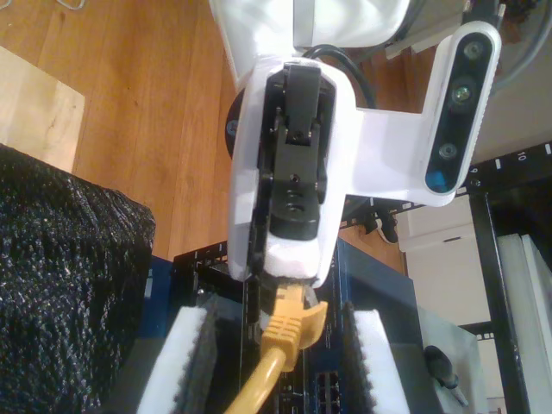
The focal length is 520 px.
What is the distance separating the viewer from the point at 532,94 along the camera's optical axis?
142.34 inches

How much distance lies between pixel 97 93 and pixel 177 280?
1.368 m

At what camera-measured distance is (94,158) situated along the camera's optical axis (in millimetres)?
1809

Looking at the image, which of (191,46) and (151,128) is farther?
(191,46)

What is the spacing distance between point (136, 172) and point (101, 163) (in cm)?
15.5

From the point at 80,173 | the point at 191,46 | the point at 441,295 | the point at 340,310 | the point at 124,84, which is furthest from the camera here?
the point at 441,295

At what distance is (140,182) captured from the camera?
1954 millimetres

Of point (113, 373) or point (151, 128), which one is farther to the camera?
point (151, 128)

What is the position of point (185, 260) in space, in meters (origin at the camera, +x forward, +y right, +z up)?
(0.741, -0.137, -0.077)

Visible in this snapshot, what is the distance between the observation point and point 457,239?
12.698 ft

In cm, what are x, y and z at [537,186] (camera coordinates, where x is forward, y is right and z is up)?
(49.9, 24.0, 1.7)

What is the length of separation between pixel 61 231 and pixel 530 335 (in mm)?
473

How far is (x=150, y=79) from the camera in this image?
7.058 feet

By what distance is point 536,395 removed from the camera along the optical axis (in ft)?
1.555

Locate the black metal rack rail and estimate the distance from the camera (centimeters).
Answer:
[517, 157], 50.4 centimeters

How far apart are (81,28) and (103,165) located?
0.522 meters

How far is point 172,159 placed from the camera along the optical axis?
2136 mm

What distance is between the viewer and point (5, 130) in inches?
24.99
